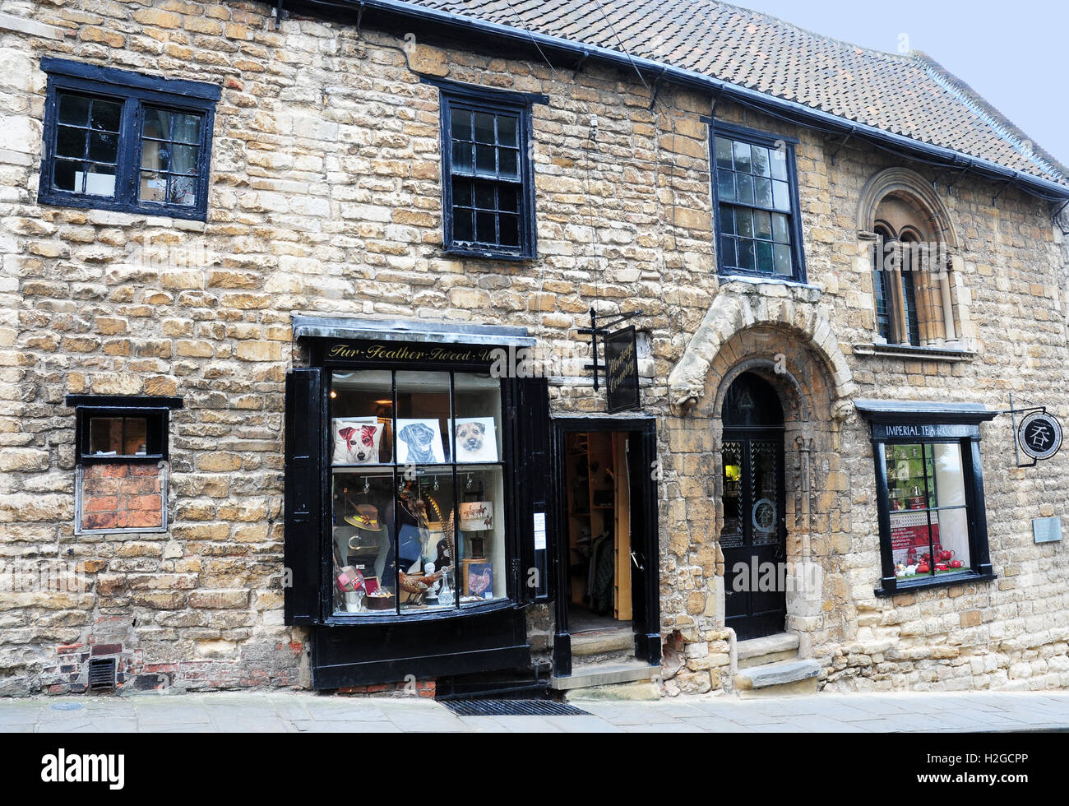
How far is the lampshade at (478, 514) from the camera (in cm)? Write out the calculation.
Edge pixels: (459, 516), (493, 516)
Physical span: about 32.3 cm
Span in pixels = 493 - 459 = 34 px
Focal length: about 760 px
Distance = focal length * physical span / span in pixels = 760 * 32.3 / 34 = 722.0 cm
